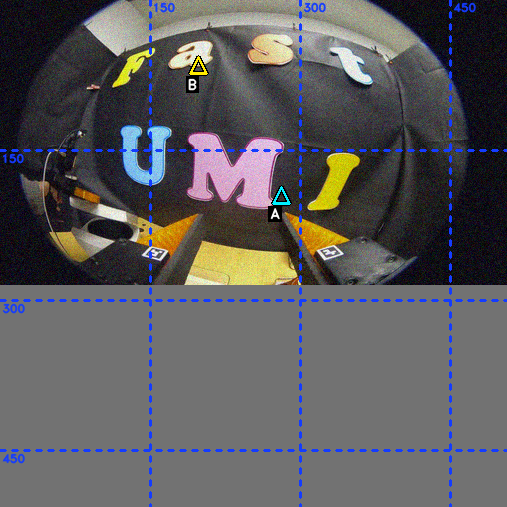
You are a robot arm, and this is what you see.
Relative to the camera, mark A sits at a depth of 540 mm.
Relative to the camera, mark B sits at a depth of 557 mm.
